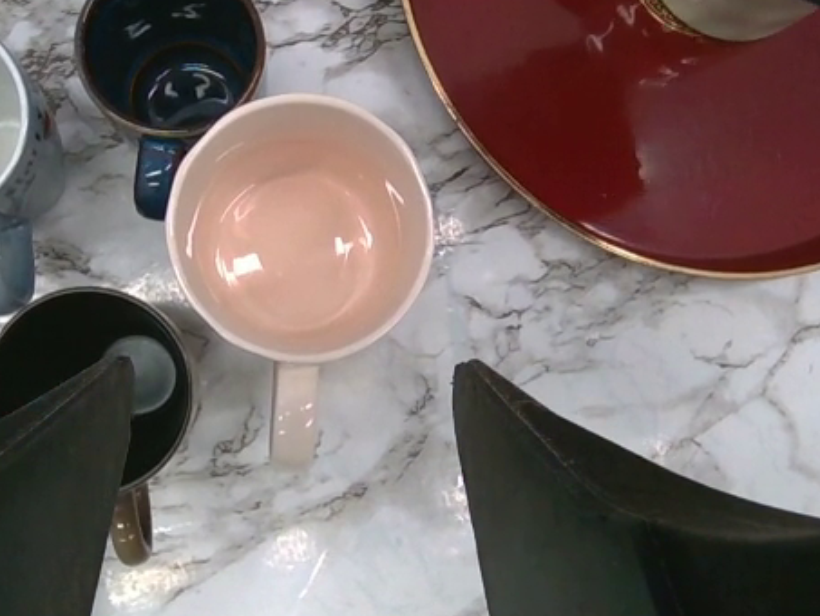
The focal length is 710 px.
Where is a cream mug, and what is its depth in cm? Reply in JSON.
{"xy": [299, 227], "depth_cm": 31.6}
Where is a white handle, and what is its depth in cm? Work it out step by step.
Location: (294, 381)
Edge pixels: (294, 365), (294, 466)
Span in the image = 466 - 365 = 101 px
Real span: about 3.5 cm
Depth = focal length * real span / span in the image = 710 * 3.5 / 101 = 24.6 cm
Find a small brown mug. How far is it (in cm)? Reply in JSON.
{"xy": [73, 327], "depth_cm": 25.3}
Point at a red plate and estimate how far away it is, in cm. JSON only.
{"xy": [688, 153], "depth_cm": 32.7}
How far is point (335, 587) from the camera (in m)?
0.312
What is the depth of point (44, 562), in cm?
10.3
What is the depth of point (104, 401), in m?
0.131
